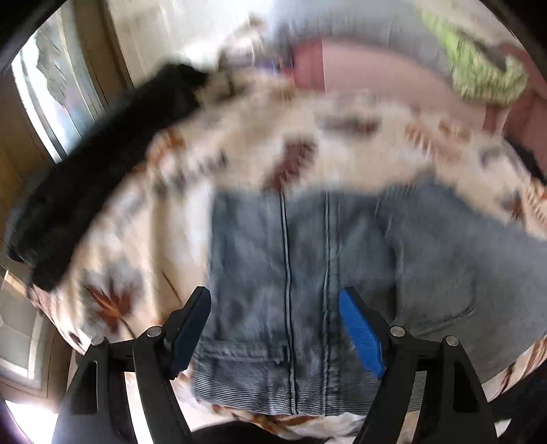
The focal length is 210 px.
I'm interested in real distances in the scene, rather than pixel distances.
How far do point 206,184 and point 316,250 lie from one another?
6.51 inches

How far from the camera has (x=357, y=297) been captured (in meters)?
0.093

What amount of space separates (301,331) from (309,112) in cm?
43.3

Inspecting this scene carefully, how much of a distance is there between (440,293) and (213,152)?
32.6cm

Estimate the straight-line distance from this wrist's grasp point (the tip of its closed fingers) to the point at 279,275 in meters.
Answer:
0.024

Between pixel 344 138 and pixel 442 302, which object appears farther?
pixel 344 138

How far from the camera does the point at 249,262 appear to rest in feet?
0.533

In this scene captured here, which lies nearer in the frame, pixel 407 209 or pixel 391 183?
pixel 407 209

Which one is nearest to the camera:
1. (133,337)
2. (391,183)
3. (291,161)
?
(133,337)

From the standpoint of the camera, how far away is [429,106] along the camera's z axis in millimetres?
433

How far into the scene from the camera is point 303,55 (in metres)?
0.464

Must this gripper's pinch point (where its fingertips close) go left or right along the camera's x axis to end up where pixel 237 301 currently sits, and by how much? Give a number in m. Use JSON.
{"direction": "left", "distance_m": 0.026}

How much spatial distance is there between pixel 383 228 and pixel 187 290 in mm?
181

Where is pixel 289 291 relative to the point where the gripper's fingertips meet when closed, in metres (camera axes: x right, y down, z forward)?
(0.012, 0.005, 0.014)

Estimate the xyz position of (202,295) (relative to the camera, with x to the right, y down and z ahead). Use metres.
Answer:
(-0.034, 0.030, 0.096)

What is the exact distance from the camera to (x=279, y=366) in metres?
0.113

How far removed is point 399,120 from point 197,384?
559 millimetres

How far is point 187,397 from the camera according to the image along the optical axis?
0.131 m

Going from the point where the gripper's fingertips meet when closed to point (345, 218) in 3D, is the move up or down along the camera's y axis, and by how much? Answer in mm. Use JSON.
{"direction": "up", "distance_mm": 48}

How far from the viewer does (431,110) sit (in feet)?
1.438

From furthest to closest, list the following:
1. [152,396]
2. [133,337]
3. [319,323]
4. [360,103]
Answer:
[360,103]
[133,337]
[319,323]
[152,396]

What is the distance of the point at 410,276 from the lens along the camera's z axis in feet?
0.437

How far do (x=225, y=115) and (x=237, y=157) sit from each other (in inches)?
8.42

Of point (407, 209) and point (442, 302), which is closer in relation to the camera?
point (442, 302)

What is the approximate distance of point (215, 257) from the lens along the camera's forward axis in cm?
17.1

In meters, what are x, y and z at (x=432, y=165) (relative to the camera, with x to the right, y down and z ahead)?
(0.272, -0.117, 0.267)

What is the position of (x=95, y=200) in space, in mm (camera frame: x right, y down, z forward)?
(-303, -58, 260)
